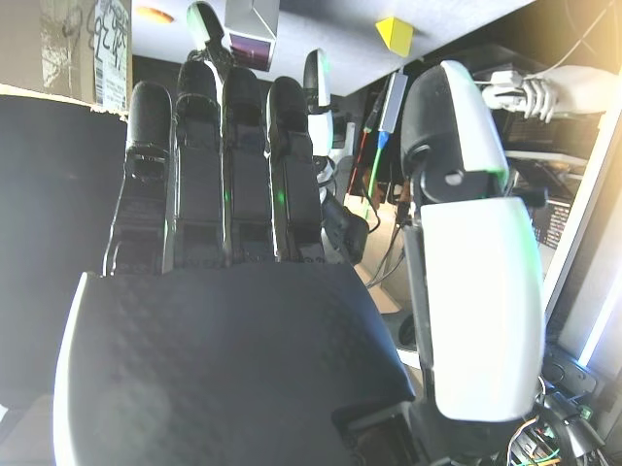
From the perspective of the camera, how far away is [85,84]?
0.768 ft

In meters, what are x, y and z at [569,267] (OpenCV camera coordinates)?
(0.332, 0.016, 0.427)

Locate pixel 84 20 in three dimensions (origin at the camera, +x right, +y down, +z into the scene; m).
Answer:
(-0.172, -0.170, 0.225)

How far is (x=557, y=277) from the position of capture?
0.44 metres

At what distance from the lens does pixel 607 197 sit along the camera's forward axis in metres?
0.39

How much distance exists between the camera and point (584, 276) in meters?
0.41

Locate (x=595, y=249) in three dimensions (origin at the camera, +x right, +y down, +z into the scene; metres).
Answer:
(0.347, -0.009, 0.401)

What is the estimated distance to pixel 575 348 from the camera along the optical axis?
0.41m

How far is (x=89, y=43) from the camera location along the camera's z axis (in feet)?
0.78

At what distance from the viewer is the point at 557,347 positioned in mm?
429

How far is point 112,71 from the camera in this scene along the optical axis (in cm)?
28.3

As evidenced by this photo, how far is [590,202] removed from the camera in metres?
0.41
